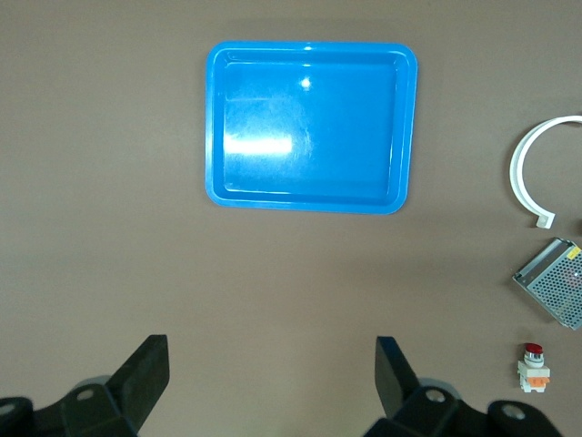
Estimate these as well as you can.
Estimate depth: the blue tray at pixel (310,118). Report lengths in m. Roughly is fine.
The depth is 0.59m.
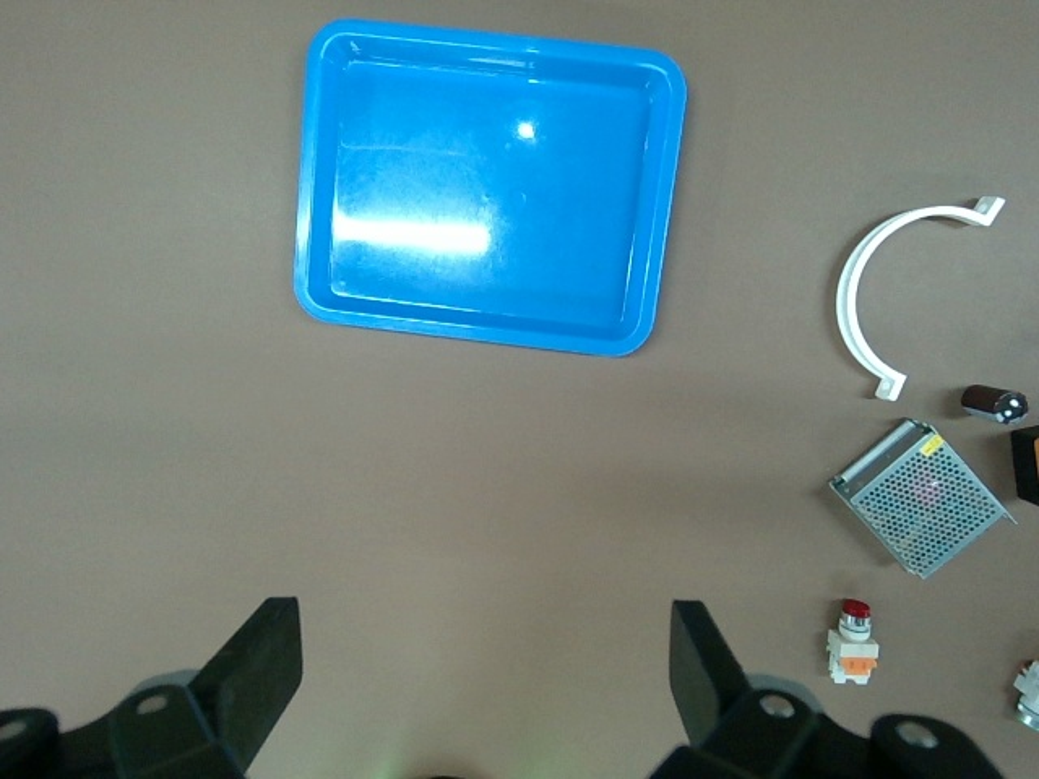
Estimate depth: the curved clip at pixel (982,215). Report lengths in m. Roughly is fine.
The depth is 0.55m.
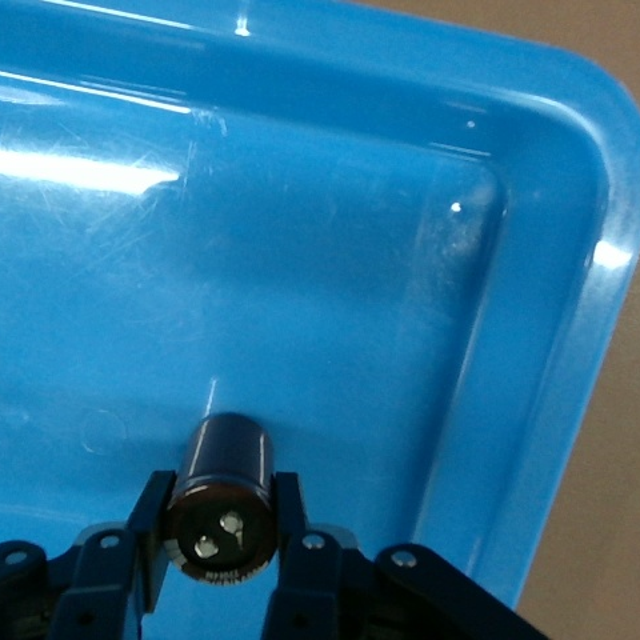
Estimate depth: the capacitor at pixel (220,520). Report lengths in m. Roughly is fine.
The depth is 0.13m.
